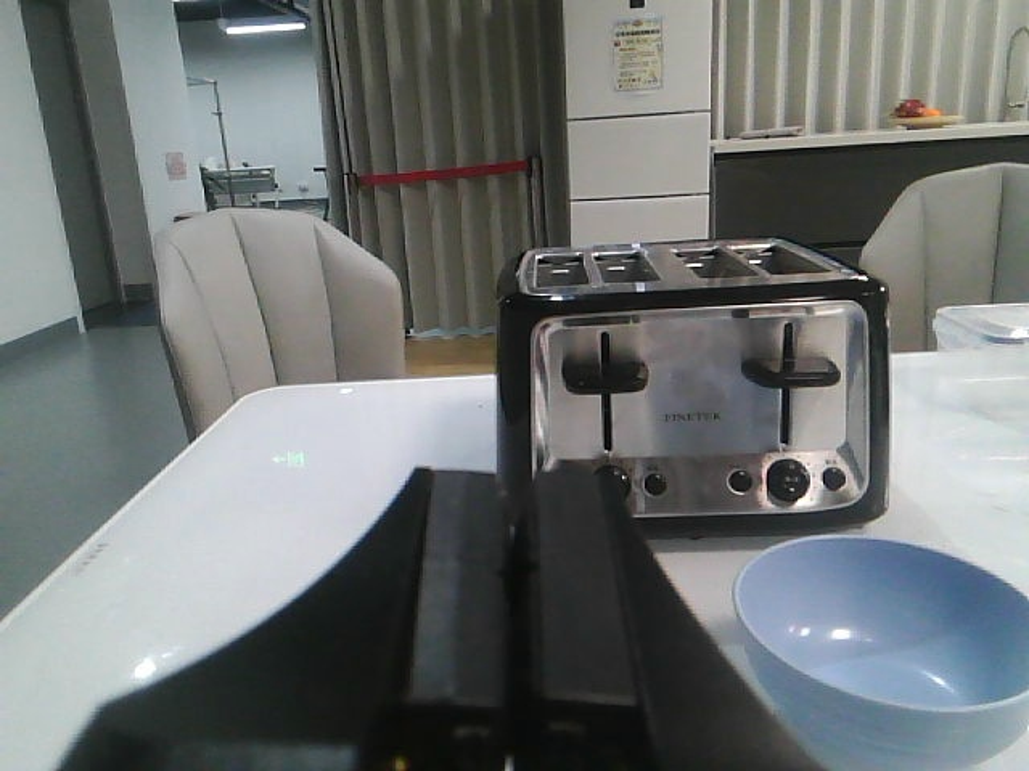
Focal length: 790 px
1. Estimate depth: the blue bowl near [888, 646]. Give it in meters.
0.408 meters
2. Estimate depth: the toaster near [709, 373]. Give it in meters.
0.508 meters
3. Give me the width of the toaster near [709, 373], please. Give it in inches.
9.8 inches
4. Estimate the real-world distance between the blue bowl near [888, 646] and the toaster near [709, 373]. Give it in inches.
7.2 inches
